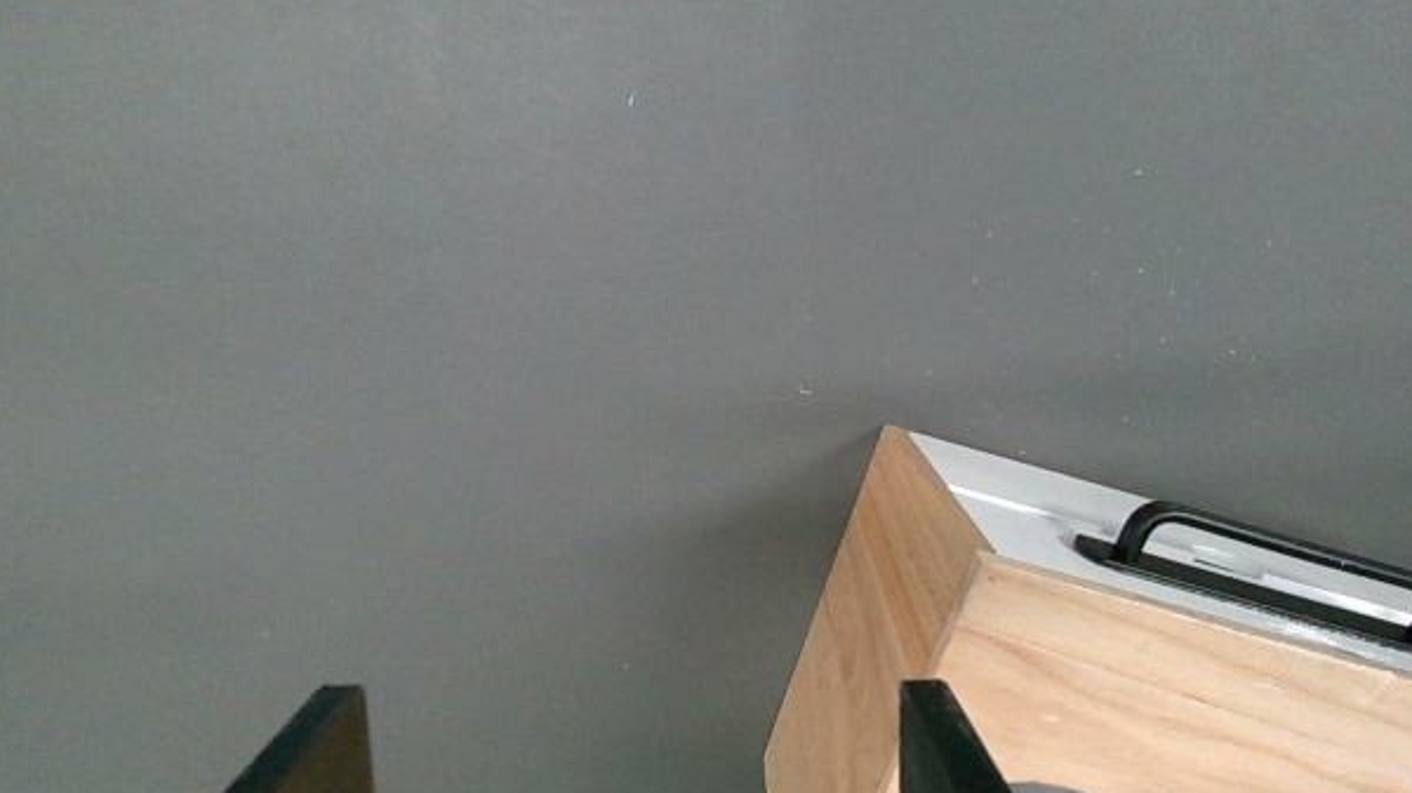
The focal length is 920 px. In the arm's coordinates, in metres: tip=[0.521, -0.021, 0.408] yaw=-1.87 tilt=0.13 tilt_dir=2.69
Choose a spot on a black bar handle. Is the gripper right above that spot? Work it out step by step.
Black bar handle: pixel (1149, 516)
Where the gripper would land: (690, 355)
Gap right in the image ≈ 0.221 m
Gap up in the image ≈ -0.056 m
Image right, in the arm's axes = (cos(yaw), sin(yaw)) = (cos(-1.87), sin(-1.87)) = (-0.295, -0.956)
Image up, in the arm's axes = (-sin(yaw), cos(yaw)) = (0.956, -0.295)
Move = gap right × image right + gap up × image up = 0.221 × (-0.295, -0.956) + (-0.056) × (0.956, -0.295) = (-0.119, -0.195) m
New position = tip + move = (0.521, -0.021) + (-0.119, -0.195) = (0.402, -0.216) m
Length of the move = √((-0.119)² + (-0.195)²) = 0.228 m
Lined up (within 0.02 m)? 0.228 ≥ 0.02, so no
